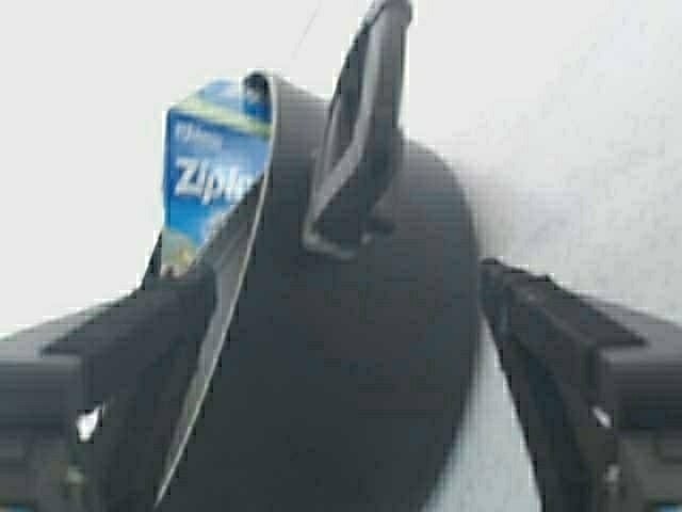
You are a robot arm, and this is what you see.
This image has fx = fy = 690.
the depth at point (x=434, y=440)? -> 21.1 centimeters
ok so point (x=331, y=58) and point (x=392, y=329), which one is further away from the camera in this shot -> point (x=331, y=58)
How far off is point (x=499, y=390) from whoever took this picture? -> 20.0 centimeters
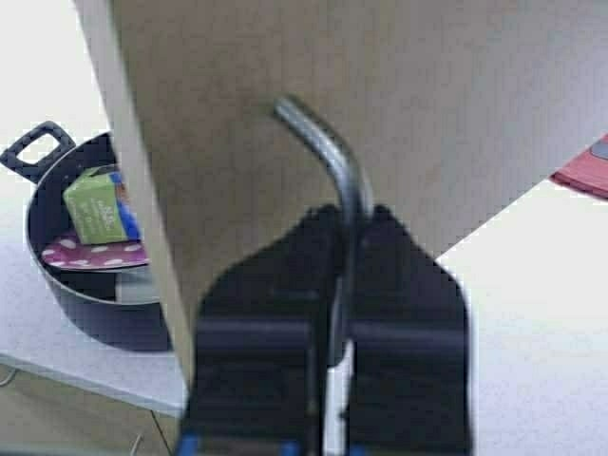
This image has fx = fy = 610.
the depth at point (x=139, y=251)? -> 57.3 centimeters
How far off is point (x=28, y=134) from whoever took this picture? -> 60.6 centimeters
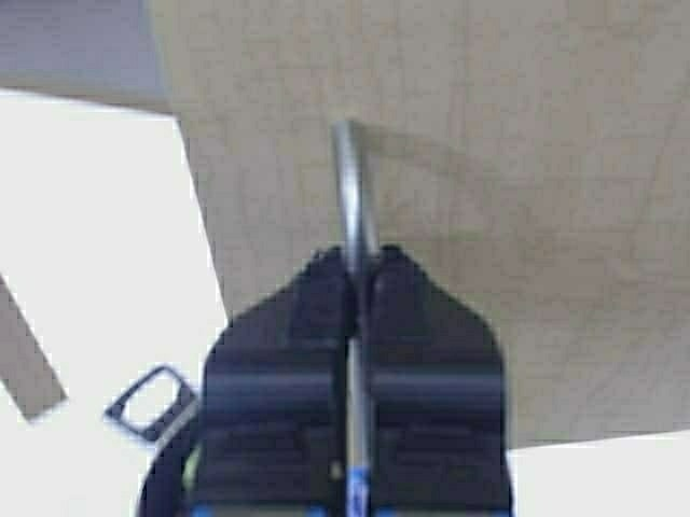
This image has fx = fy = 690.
the depth at point (x=484, y=73)? -> 17.5 centimeters
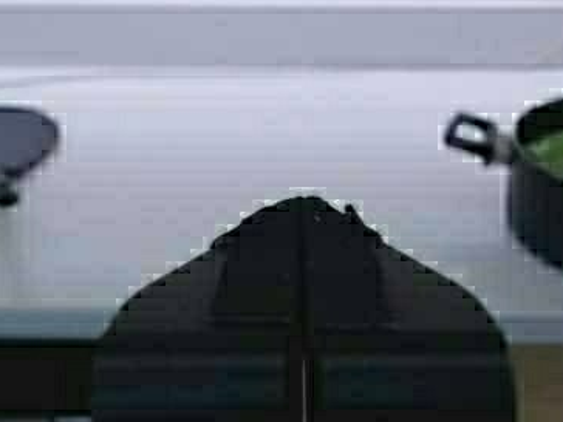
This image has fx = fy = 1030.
the depth at point (x=19, y=68)? -> 134.9 centimeters
